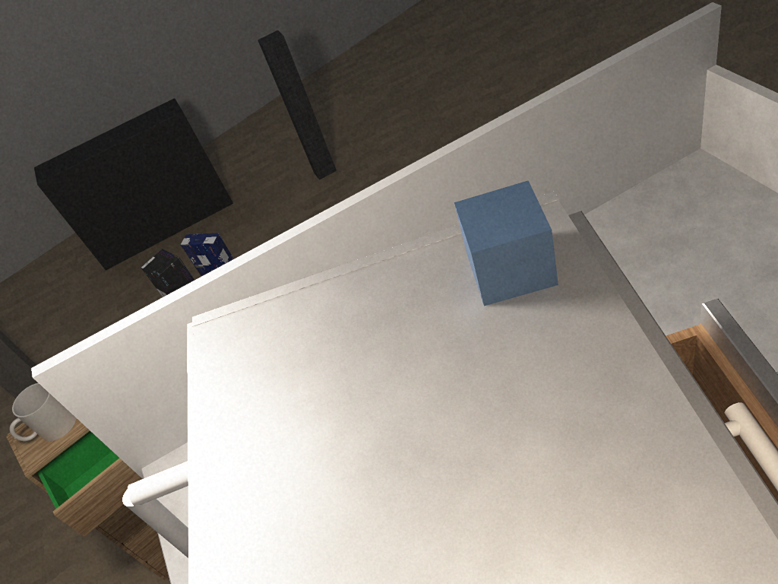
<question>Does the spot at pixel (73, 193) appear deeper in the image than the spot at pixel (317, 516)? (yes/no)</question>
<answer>yes</answer>
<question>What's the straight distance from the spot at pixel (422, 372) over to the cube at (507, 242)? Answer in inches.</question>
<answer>They're about 3.0 in apart.</answer>
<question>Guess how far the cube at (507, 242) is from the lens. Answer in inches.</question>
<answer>The camera is 13.3 in from the cube at (507, 242).</answer>
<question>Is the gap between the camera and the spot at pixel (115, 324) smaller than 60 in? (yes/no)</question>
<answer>yes</answer>
